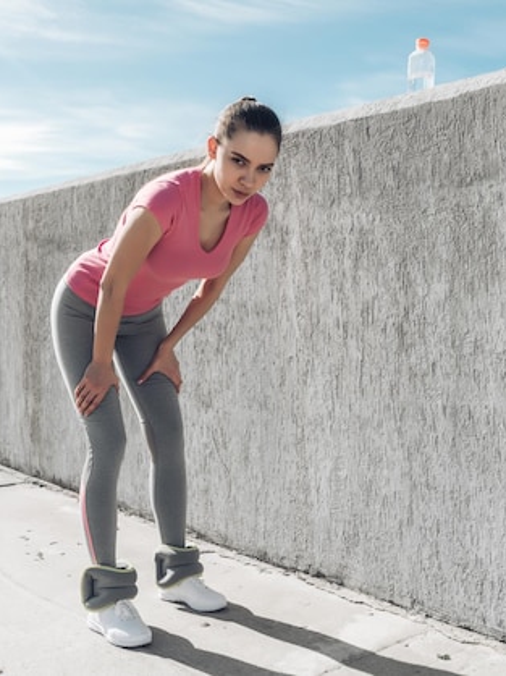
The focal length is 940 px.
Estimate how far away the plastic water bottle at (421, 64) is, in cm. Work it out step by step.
Opposite edges: (421, 37), (421, 90)
Actual span ≈ 31.6 cm
Apparent span = 90 - 37 = 53 px
Depth = focal length × actual span / apparent span = 940 × 31.6 / 53 = 560.5 cm
